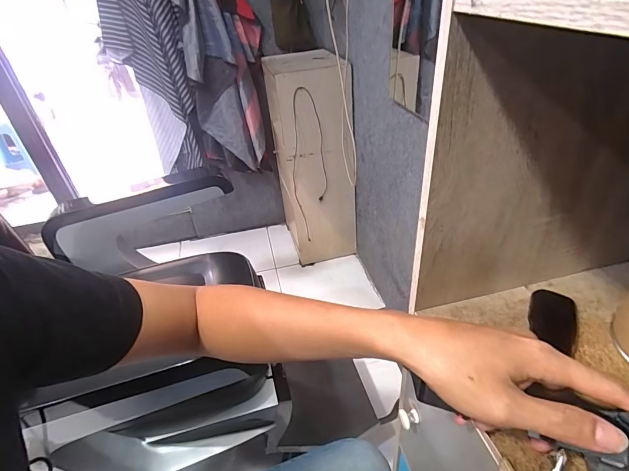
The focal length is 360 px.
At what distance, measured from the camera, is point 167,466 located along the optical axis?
65.9 cm

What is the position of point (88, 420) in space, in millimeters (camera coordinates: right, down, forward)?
(-305, 249, 491)

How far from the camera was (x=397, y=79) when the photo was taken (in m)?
1.357

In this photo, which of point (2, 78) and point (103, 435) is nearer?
point (103, 435)

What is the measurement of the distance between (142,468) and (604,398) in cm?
69.7

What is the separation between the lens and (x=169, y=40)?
1394 mm

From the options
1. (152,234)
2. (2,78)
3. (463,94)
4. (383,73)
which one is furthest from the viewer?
(152,234)

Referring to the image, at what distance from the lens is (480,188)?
0.321 m

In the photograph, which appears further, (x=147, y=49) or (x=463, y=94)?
(x=147, y=49)

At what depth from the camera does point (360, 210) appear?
1648 mm

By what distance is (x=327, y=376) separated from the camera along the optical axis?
3.615 feet

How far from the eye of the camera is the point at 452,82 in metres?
0.260

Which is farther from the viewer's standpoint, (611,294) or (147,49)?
(147,49)

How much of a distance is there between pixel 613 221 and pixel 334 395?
891 millimetres

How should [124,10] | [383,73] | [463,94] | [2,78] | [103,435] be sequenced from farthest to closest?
[2,78]
[124,10]
[383,73]
[103,435]
[463,94]

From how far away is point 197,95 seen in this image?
1.444m

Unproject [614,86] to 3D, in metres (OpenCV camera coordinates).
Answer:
(0.239, -0.119, 0.290)

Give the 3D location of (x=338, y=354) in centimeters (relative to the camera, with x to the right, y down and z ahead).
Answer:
(2.2, 10.8, 33.0)

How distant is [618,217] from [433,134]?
0.252m

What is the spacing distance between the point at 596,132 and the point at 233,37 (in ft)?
4.741

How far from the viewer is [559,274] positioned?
41.9cm

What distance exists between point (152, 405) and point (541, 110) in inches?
22.45

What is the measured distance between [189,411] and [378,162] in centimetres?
95.8
